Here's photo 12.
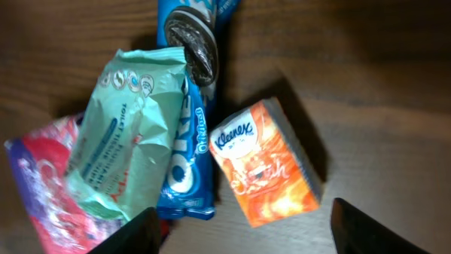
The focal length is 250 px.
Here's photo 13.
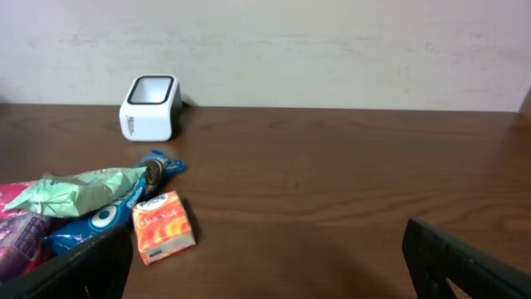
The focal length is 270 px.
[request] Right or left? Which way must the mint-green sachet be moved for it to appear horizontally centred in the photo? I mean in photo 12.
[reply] right
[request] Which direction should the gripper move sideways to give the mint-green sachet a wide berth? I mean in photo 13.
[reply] right
